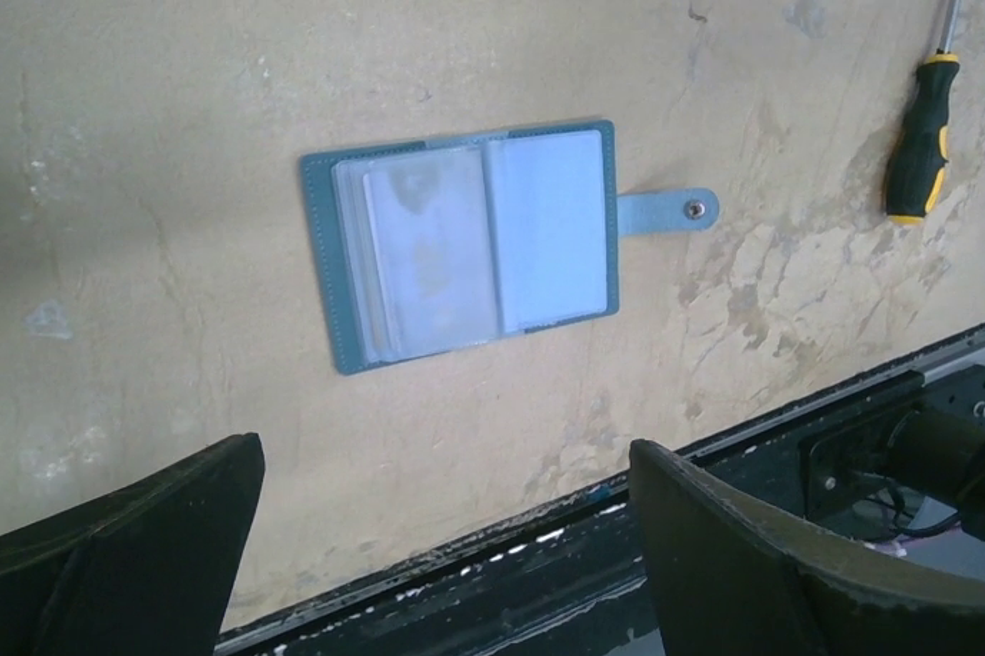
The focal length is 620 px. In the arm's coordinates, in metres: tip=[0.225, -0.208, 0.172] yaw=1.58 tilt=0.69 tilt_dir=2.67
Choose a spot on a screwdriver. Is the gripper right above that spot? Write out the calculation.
Screwdriver: at (918, 157)
Going straight down, the gripper lands at: (334, 321)
Offset right in the image ≈ 0.365 m
Offset up in the image ≈ 0.087 m
Image right, in the arm's axes = (cos(yaw), sin(yaw)) = (cos(1.58), sin(1.58)) = (-0.009, 1.000)
Image up, in the arm's axes = (-sin(yaw), cos(yaw)) = (-1.000, -0.009)
Move = offset right · image right + offset up · image up = 0.365 · (-0.009, 1.000) + 0.087 · (-1.000, -0.009) = (-0.090, 0.364) m
Goal = tip + move = (0.225, -0.208) + (-0.090, 0.364) = (0.135, 0.156) m
Length of the move = √((-0.090)² + 0.364²) = 0.375 m
Lined up (within 0.02 m)? 0.375 ≥ 0.02, so no
